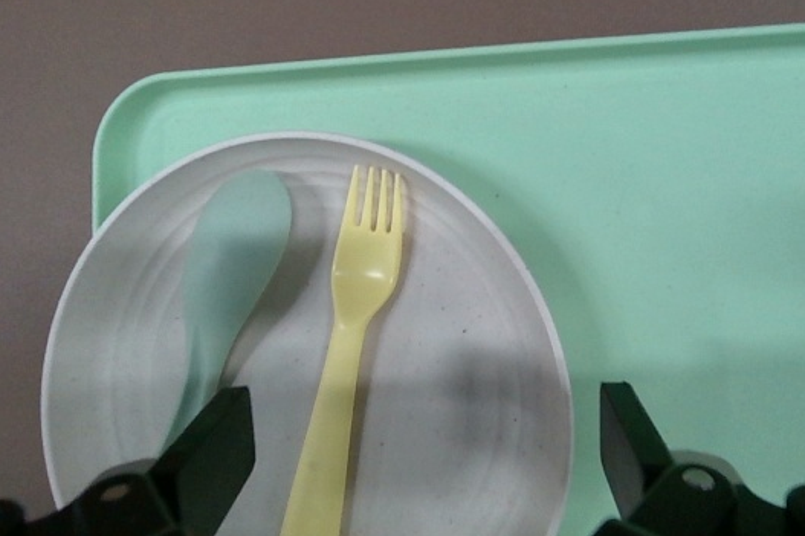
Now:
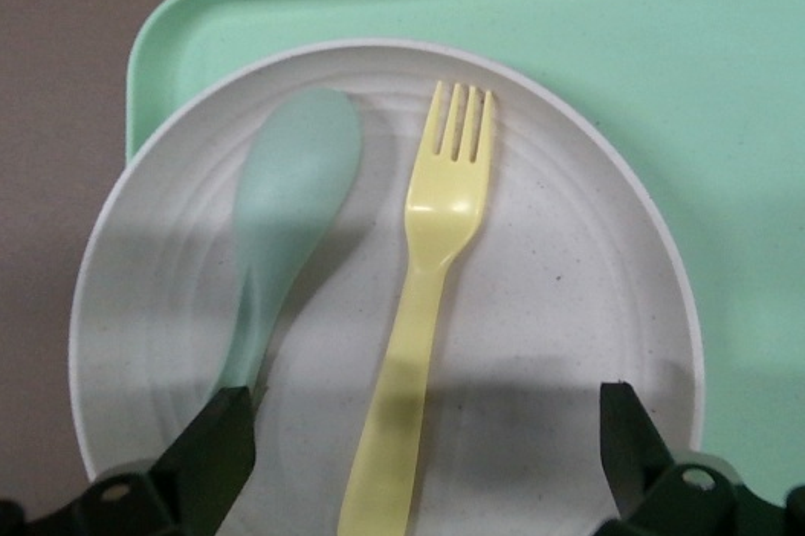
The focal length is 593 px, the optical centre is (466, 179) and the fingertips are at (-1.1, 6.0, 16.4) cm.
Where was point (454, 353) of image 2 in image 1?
[376, 396]
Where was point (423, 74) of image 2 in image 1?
[344, 158]
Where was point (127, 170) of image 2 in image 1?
[91, 243]
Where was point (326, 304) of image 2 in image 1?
[266, 354]
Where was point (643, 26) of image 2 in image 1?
[536, 112]
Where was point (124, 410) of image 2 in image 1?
[90, 424]
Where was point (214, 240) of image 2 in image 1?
[170, 298]
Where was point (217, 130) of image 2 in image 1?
[170, 205]
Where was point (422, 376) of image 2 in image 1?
[347, 418]
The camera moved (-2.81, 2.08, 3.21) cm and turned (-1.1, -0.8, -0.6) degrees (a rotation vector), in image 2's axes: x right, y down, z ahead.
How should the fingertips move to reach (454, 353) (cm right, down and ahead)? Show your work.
In image 1: (376, 396)
Lens distortion: small
Corrected for the turn = (376, 396) rotated by (1.1, 0.8, 0.6) degrees = (383, 382)
Shift in x = 383 - 454 = -71 px
Pixels from centre = 383 - 466 = -83 px
Depth = (focal length * move right - pixels from centre * move ahead) / shift = (593 * (-2.81) - (-83) * 3.21) / (-71) = (-1666.33 - (-266.43)) / (-71) = -1399.9 / (-71) = 19.7 cm
Right of the camera = (x - centre x) * depth / focal length = (454 - 466) * 19.7 / 593 = -0.4 cm
Down from the camera = (y - centre y) * depth / focal length = (353 - 179) * 19.7 / 593 = 5.8 cm
From the fingertips = (right, down, depth) - fingertips = (-0.4, 5.8, 19.7) - (-1.1, 6.0, 16.4) = (0.7, -0.2, 3.3) cm
Between the fingers? no
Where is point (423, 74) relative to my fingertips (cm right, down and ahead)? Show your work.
In image 1: (344, 158)
Lens distortion: small
Corrected for the turn = (344, 158) rotated by (1.1, 0.8, 0.6) degrees = (353, 145)
Shift in y = 145 - 74 = 71 px
Pixels from centre = 145 - 179 = -34 px
Depth = (focal length * move down - pixels from centre * move ahead) / shift = (593 * 2.08 - (-34) * 3.21) / 71 = (1233.44 - (-109.14)) / 71 = 1342.58 / 71 = 18.9 cm
Right of the camera = (x - centre x) * depth / focal length = (423 - 466) * 18.9 / 593 = -1.4 cm
Down from the camera = (y - centre y) * depth / focal length = (74 - 179) * 18.9 / 593 = -3.3 cm
From the fingertips = (right, down, depth) - fingertips = (-1.4, -3.3, 18.9) - (-1.1, 6.0, 16.4) = (-0.3, -9.3, 2.5) cm
Between the fingers? no
